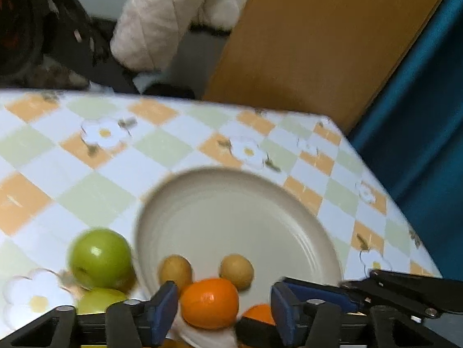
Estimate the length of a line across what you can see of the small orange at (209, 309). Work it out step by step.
Actual span ≈ 3.6 cm
Edges: (209, 278), (209, 329)
Apparent span = 329 − 278 = 51 px
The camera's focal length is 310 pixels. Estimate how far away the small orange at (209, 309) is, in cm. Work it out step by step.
Depth = focal length × actual span / apparent span = 310 × 3.6 / 51 = 21.9 cm
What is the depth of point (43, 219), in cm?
23.1
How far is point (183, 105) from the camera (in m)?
0.42
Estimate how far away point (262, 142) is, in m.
0.43
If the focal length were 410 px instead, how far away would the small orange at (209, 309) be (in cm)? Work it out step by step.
Depth = focal length × actual span / apparent span = 410 × 3.6 / 51 = 28.9 cm
